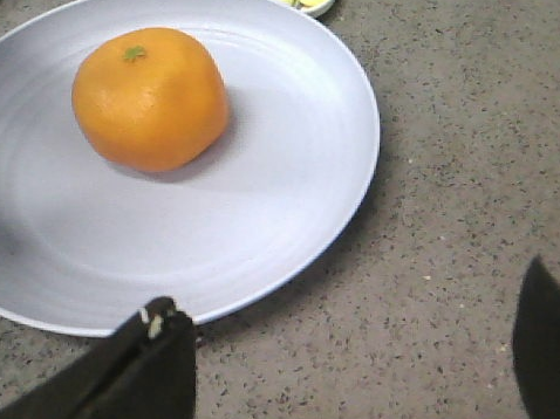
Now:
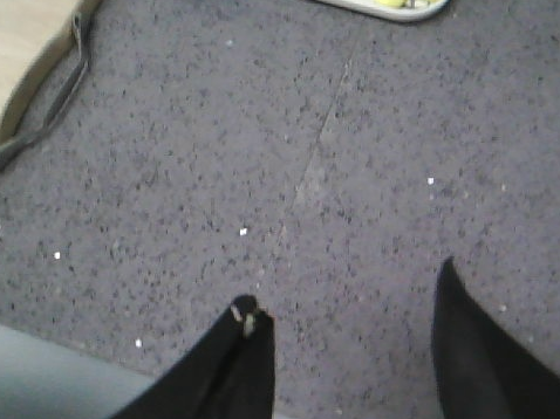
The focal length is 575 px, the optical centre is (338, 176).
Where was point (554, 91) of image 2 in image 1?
[446, 73]
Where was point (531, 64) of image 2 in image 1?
[420, 53]
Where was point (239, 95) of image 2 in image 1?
hidden
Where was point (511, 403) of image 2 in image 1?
on the gripper
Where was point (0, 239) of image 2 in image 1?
out of view
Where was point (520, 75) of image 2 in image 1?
[412, 62]
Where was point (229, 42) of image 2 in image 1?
hidden
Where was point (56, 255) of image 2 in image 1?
out of view
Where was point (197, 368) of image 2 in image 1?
on the gripper
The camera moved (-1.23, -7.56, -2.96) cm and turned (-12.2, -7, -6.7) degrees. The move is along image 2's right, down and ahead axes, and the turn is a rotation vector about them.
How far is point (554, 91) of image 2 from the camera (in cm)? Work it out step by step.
In image 1: (446, 73)
Lens distortion: small
Corrected for the turn = (446, 73) rotated by (12.2, 7, 6.7) degrees = (550, -47)
Parallax in y = -47 - 91 = -138 px
Pixels from centre = -47 - 176 = -223 px
Depth = (focal length * move down - pixels from centre * move ahead) / parallax = (575 * (-7.56) - (-223) * (-2.96)) / (-138) = (-4347 - 660.08) / (-138) = -5007.08 / (-138) = 36.3 cm
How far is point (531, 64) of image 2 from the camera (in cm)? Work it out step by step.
In image 1: (420, 53)
Lens distortion: small
Corrected for the turn = (420, 53) rotated by (12.2, 7, 6.7) degrees = (525, -73)
Parallax in y = -73 - 64 = -137 px
Pixels from centre = -73 - 176 = -249 px
Depth = (focal length * move down - pixels from centre * move ahead) / parallax = (575 * (-7.56) - (-249) * (-2.96)) / (-137) = (-4347 - 737.04) / (-137) = -5084.04 / (-137) = 37.1 cm
